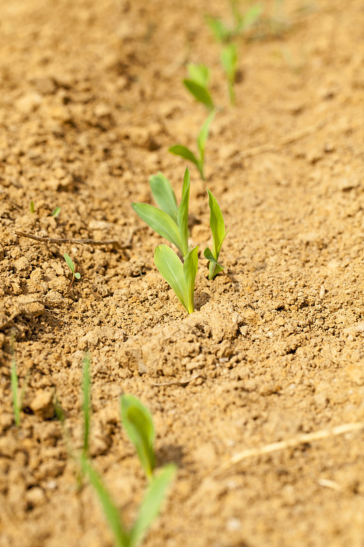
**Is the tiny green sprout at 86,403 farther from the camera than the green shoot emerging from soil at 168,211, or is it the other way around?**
the green shoot emerging from soil

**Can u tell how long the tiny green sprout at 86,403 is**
5 cm

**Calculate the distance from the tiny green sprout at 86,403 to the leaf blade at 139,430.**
3 cm

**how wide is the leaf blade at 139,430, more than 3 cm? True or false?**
false

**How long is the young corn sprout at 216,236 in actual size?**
5 cm

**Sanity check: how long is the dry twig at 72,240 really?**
7 cm

